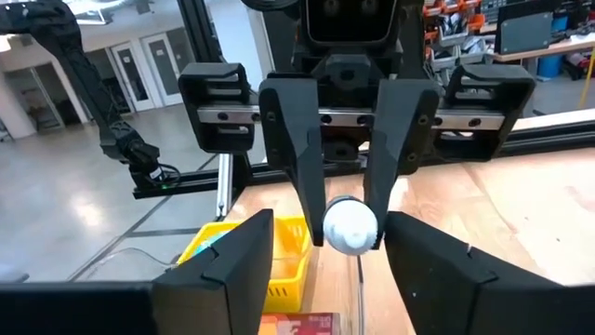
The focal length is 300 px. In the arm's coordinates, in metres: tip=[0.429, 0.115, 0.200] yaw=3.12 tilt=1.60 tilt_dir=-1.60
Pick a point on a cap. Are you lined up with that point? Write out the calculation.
Cap: at (349, 224)
Where the gripper would land if it went straight down: (328, 220)
Offset right in the image ~ 0.005 m
Offset up in the image ~ -0.016 m
Image right, in the arm's axes = (cos(yaw), sin(yaw)) = (cos(3.12), sin(3.12)) = (-1.000, 0.022)
Image up, in the arm's axes = (-sin(yaw), cos(yaw)) = (-0.022, -1.000)
Move = offset right * image right + offset up * image up = 0.005 * (-1.000, 0.022) + (-0.016) * (-0.022, -1.000) = (-0.005, 0.016) m
Target = tip + move = (0.429, 0.115) + (-0.005, 0.016) = (0.424, 0.131) m
Distance to move = sqrt((-0.005)**2 + 0.016**2) = 0.017 m
Lined up (within 0.02 m)? 0.017 < 0.02, so yes
